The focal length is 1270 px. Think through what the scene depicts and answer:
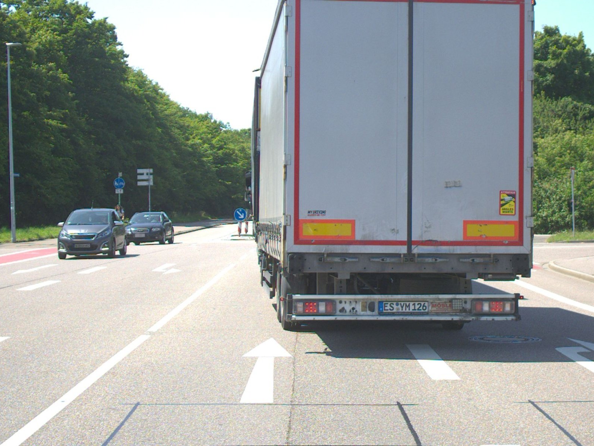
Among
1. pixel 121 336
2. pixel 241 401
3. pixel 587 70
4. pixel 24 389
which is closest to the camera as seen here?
pixel 241 401

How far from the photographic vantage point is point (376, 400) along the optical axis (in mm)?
9831

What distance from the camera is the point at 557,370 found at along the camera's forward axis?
11649mm

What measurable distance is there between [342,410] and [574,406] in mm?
1789

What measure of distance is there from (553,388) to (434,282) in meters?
3.59

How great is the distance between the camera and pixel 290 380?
36.9 feet

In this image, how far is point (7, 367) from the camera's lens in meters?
11.8

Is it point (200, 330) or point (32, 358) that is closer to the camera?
point (32, 358)

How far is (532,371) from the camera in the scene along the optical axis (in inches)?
465

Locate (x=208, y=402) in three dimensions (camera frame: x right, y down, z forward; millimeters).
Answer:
(-679, 1365, 9755)

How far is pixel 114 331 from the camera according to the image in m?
15.2

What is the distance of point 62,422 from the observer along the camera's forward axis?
8.93 meters

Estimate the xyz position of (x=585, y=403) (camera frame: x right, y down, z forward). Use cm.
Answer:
(219, 136, 965)

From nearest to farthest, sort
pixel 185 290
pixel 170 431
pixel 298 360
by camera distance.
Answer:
pixel 170 431, pixel 298 360, pixel 185 290

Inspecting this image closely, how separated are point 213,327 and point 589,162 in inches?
1986

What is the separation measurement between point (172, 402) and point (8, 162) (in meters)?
65.3

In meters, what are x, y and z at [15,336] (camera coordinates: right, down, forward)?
(-3.20, 1.28, 14.51)

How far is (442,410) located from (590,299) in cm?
1259

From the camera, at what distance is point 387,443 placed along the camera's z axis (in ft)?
26.7

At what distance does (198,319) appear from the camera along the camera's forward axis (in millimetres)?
16936

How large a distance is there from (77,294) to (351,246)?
9.73m

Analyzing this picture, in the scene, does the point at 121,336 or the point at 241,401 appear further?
the point at 121,336

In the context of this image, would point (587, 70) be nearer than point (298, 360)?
No
